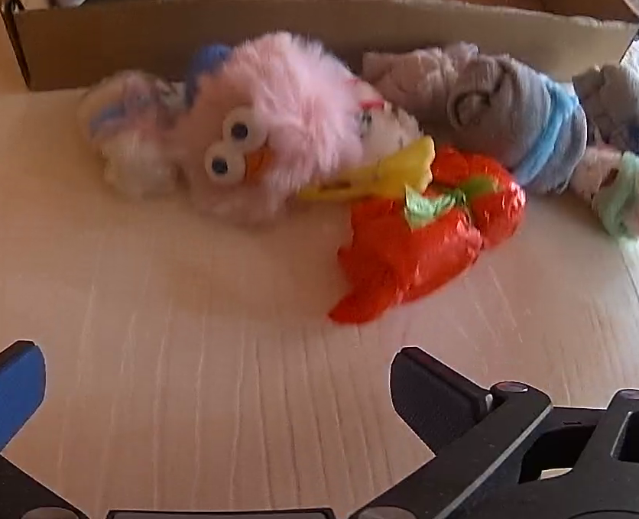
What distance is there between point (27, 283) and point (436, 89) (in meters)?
0.168

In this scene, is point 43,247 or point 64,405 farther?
point 43,247

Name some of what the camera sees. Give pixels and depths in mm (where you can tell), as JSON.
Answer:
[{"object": "white table", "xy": [147, 316], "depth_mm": 180}, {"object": "blue band", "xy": [550, 132]}, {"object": "pink fluffy toy", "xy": [270, 132], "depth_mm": 182}, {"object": "cardboard box", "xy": [325, 17], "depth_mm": 226}]

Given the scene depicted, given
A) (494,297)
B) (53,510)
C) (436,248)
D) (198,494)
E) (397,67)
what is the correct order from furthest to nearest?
(397,67) → (494,297) → (436,248) → (198,494) → (53,510)

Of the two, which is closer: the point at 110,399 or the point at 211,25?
the point at 110,399

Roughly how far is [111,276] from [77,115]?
0.084 m

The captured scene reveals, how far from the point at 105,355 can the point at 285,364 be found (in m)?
0.057

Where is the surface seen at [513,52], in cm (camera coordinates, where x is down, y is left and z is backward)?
(-9.9, -9.9, -26.1)

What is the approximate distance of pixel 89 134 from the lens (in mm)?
199

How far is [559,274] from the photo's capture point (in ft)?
0.709

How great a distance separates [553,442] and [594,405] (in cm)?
12.3

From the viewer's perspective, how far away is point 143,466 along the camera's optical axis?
15.3cm

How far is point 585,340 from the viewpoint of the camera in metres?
0.202

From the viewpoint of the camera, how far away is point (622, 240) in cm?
23.3

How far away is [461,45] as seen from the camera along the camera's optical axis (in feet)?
0.788

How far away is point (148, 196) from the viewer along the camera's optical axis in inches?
8.06

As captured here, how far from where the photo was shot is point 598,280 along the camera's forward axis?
0.717 feet

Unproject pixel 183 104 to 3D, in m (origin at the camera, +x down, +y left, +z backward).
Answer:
(-0.057, 0.049, -0.201)
